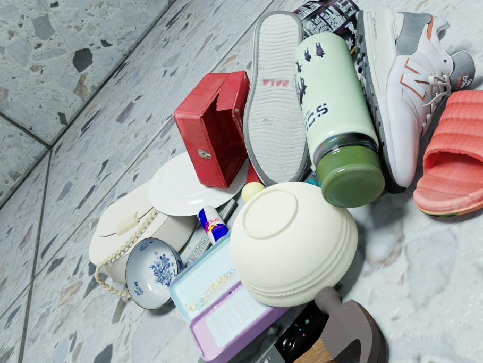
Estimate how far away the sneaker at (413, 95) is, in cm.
57.0
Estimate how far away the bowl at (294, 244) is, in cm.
54.7
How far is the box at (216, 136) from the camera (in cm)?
79.0
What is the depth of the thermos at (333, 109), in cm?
57.1
